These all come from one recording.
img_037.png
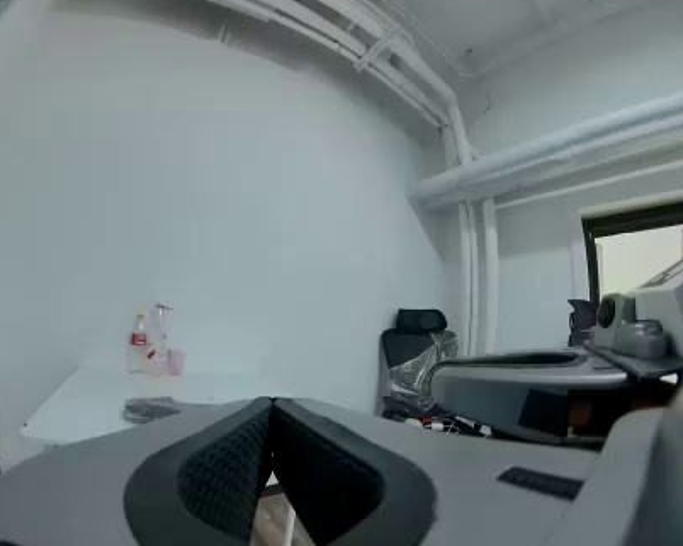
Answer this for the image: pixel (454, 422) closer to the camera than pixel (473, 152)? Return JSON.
{"answer": true}
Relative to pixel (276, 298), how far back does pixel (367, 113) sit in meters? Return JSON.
{"answer_m": 0.71}
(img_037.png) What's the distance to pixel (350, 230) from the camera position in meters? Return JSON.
{"answer_m": 1.67}
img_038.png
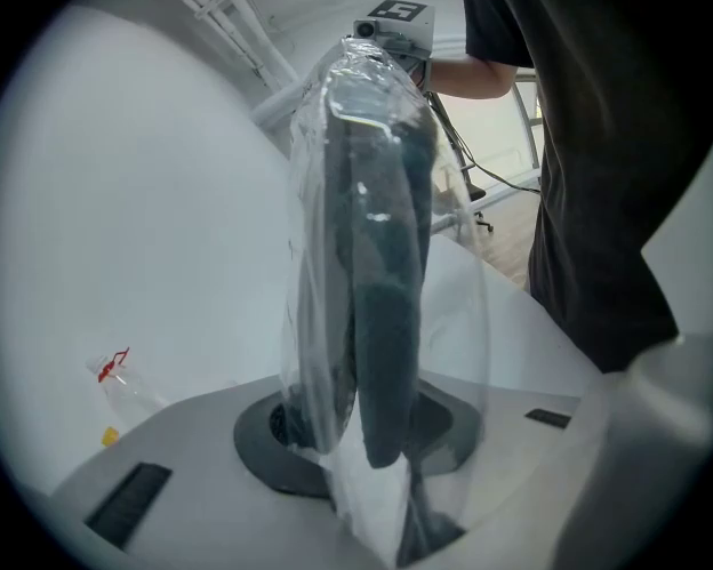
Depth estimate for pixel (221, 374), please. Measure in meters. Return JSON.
{"answer_m": 0.28}
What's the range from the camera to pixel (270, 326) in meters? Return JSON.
{"answer_m": 0.49}
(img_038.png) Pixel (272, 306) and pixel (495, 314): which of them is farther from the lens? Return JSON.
{"answer": "pixel (272, 306)"}
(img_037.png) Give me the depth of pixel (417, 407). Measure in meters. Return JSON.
{"answer_m": 1.54}
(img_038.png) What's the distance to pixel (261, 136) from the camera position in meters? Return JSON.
{"answer_m": 1.14}
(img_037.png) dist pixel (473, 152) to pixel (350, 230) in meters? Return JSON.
{"answer_m": 1.18}
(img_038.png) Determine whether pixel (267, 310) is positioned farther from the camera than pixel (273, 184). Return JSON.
{"answer": false}
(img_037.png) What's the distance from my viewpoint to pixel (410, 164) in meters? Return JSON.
{"answer_m": 2.30}
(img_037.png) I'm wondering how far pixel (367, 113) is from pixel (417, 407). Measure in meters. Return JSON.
{"answer_m": 2.19}
